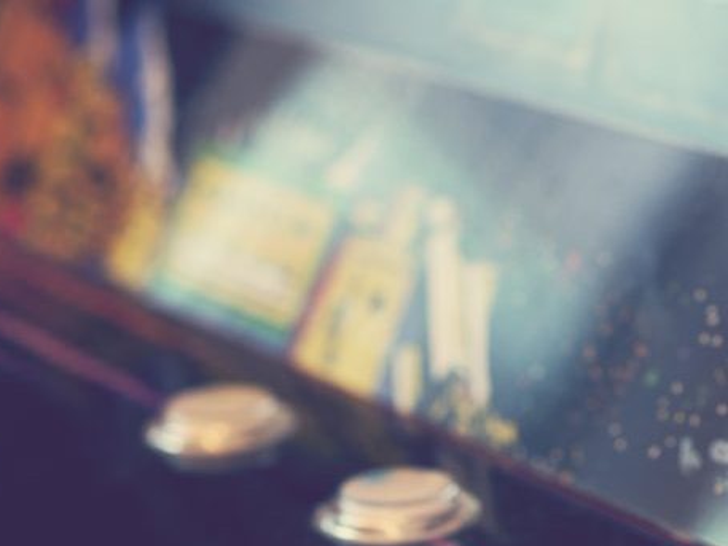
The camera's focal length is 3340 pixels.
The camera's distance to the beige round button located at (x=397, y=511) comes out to 669 millimetres.
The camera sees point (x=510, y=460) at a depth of 703 millimetres.
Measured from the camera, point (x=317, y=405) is 748 millimetres away.
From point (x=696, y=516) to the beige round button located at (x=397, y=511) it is 59 millimetres.
